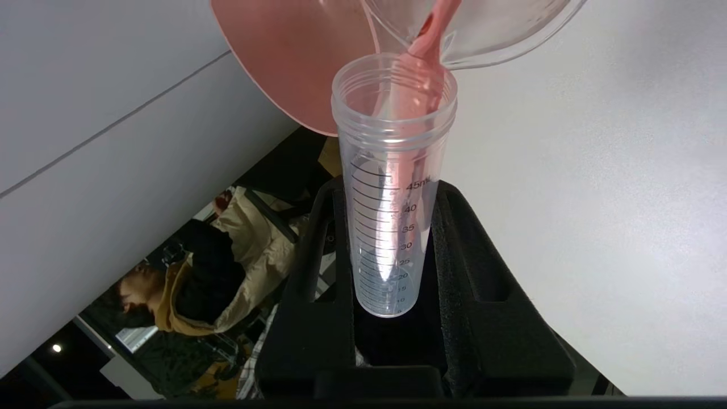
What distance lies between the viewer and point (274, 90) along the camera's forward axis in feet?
0.92

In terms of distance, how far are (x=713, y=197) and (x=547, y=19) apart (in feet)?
0.44

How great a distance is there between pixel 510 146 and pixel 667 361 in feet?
0.78

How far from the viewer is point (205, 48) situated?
0.38 metres

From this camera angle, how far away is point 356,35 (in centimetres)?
27.2

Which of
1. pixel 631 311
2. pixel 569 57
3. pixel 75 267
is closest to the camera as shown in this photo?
pixel 569 57

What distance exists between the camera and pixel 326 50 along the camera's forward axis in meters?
0.28

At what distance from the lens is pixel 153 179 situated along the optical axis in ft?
1.55

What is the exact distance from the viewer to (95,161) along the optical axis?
0.37 m

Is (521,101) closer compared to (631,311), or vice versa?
(521,101)

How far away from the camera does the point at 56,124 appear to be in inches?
11.81

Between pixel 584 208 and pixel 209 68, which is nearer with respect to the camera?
pixel 584 208

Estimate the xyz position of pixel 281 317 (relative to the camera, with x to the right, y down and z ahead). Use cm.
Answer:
(-1.6, 2.4, 7.7)

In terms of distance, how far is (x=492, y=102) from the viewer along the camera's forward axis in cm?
25.5

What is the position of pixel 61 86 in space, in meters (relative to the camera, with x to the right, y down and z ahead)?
(-0.231, -0.089, 0.280)

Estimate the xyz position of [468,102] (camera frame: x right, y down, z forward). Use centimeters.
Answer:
(8.0, -7.3, 27.0)

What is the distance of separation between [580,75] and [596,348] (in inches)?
11.81

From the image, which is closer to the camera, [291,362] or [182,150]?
[291,362]

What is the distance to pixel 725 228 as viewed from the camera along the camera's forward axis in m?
0.21

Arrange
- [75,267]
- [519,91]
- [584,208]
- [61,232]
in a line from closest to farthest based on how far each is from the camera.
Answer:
1. [519,91]
2. [584,208]
3. [61,232]
4. [75,267]

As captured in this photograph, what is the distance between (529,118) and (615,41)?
0.07m

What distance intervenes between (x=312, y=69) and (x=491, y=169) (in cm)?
16.5

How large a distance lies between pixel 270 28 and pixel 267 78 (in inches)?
1.42
